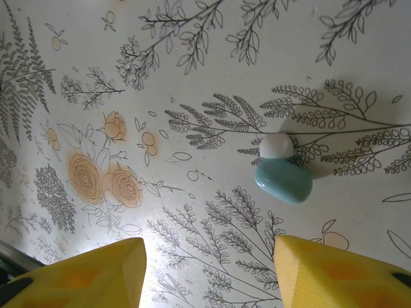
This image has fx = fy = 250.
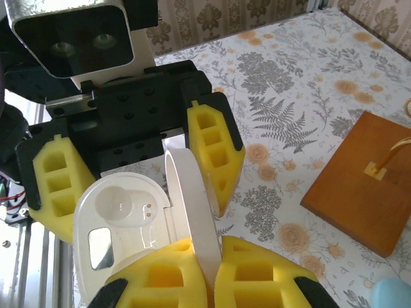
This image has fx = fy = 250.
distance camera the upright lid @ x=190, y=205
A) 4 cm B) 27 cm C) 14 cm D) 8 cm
D
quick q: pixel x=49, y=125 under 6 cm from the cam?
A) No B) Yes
A
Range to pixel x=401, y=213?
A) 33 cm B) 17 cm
A
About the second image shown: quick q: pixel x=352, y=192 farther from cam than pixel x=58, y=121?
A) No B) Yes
B
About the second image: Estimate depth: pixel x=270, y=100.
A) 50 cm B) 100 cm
A
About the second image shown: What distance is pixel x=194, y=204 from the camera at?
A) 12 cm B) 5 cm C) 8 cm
C
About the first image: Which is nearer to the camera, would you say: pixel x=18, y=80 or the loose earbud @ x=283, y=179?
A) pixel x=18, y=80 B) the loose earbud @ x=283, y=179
B
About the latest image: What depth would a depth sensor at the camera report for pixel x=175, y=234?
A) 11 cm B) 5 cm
A
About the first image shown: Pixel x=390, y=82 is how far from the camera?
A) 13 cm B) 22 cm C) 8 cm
C
